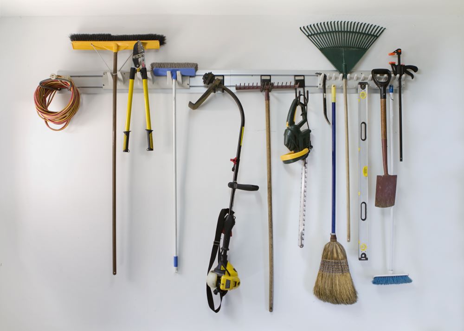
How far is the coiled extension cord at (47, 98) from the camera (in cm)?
166.3
